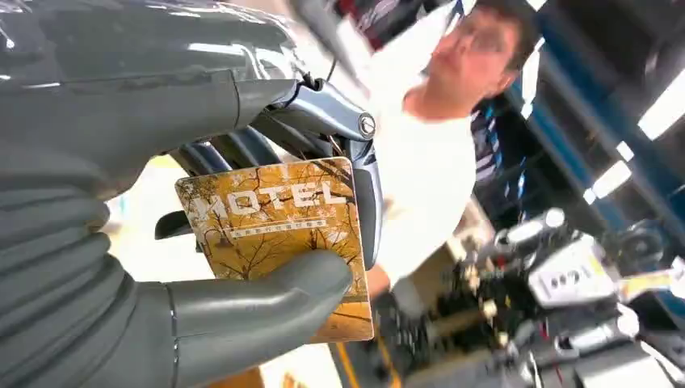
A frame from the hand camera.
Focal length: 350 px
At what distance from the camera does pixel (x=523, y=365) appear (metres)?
1.58 metres
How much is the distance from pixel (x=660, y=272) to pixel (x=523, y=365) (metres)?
0.67 metres
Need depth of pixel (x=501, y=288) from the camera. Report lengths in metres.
1.67 metres
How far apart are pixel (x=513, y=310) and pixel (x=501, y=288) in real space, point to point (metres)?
0.11 metres
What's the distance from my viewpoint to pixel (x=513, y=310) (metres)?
1.63 metres
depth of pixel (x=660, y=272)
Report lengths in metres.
1.38 metres
